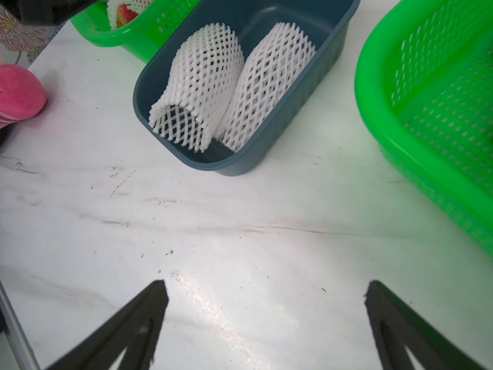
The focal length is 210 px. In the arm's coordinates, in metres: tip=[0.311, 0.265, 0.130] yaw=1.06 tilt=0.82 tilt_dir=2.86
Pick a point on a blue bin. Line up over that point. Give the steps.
Blue bin: at (321, 17)
Going straight down, the gripper lands at: (294, 274)
Offset right in the image ≈ 0.045 m
Offset up in the image ≈ 0.281 m
Image right, in the arm's axes = (cos(yaw), sin(yaw)) = (cos(1.06), sin(1.06)) = (0.489, 0.872)
Image up, in the arm's axes = (-sin(yaw), cos(yaw)) = (-0.872, 0.489)
Move = offset right × image right + offset up × image up = 0.045 × (0.489, 0.872) + 0.281 × (-0.872, 0.489) = (-0.223, 0.177) m
Goal = tip + move = (0.311, 0.265) + (-0.223, 0.177) = (0.088, 0.442) m
Distance to move = √((-0.223)² + 0.177²) = 0.285 m
Lined up before moving (within 0.02 m)? 0.285 ≥ 0.02, so no
